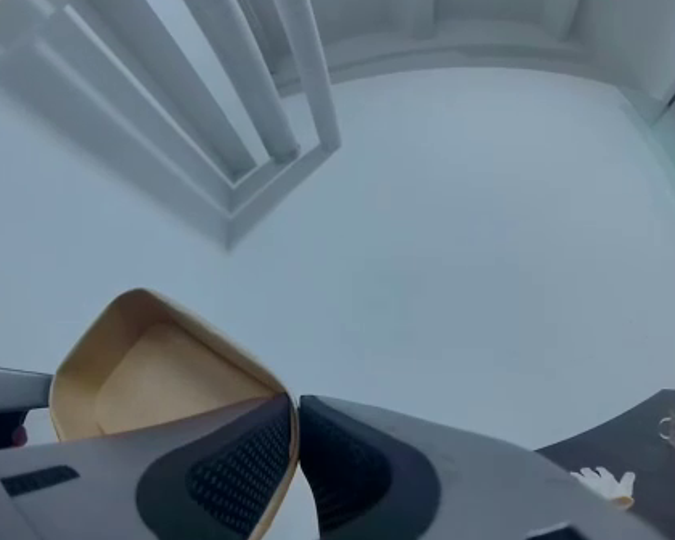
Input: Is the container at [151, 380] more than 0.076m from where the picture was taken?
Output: Yep.
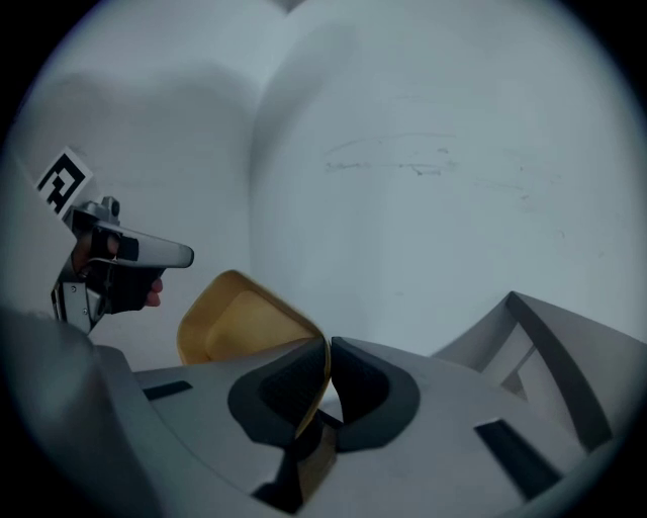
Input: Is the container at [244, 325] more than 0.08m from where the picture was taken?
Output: Yep.
